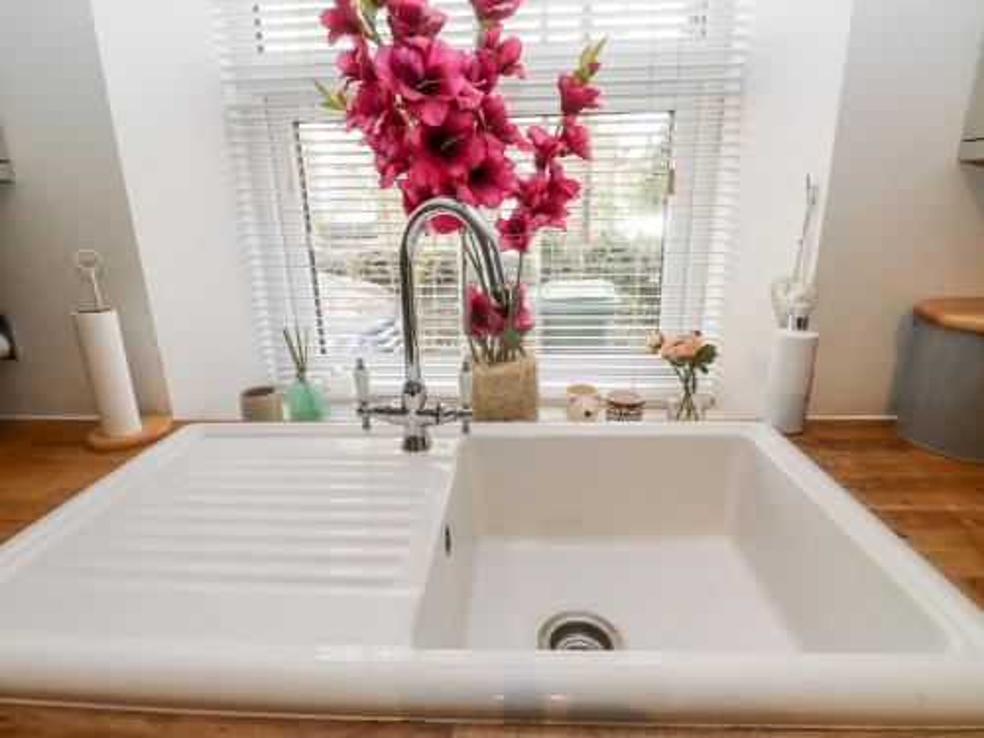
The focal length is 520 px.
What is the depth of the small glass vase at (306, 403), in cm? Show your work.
Edges: (306, 380), (306, 421)
True size across the line of sight ≈ 7.9 cm
Size in the image = 421 − 380 = 41 px
Distance from the camera = focal length × true size / size in the image = 520 × 7.9 / 41 = 100.2 cm
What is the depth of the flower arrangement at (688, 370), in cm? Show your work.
Edges: (684, 332), (684, 419)
True size across the line of sight ≈ 16.0 cm
Size in the image = 419 − 332 = 87 px
Distance from the camera = focal length × true size / size in the image = 520 × 16.0 / 87 = 95.6 cm
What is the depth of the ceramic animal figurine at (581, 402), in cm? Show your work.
Edges: (583, 382), (583, 421)
True size across the line of sight ≈ 7.2 cm
Size in the image = 421 − 382 = 39 px
Distance from the camera = focal length × true size / size in the image = 520 × 7.2 / 39 = 96.0 cm
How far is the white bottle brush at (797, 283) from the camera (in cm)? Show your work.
Edges: (808, 174), (802, 330)
True size across the line of sight ≈ 24.5 cm
Size in the image = √((808 − 802)² + (330 − 174)²) = 156 px
Distance from the camera = focal length × true size / size in the image = 520 × 24.5 / 156 = 81.7 cm
